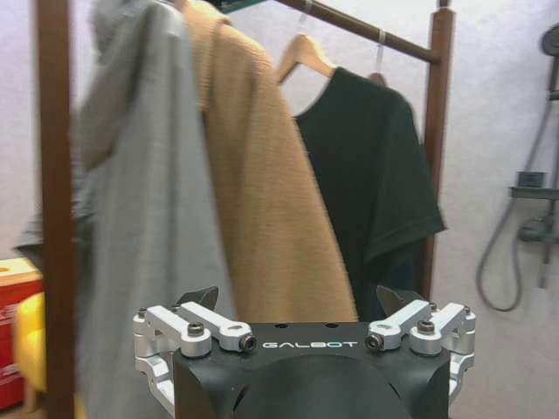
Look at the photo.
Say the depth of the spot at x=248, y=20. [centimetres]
167.9 cm
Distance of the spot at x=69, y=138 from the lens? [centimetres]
41.7 cm
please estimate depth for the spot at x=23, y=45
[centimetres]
132.6 cm
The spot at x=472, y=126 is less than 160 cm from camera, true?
yes
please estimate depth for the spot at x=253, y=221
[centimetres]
33.9 cm
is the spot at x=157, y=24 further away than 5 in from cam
yes
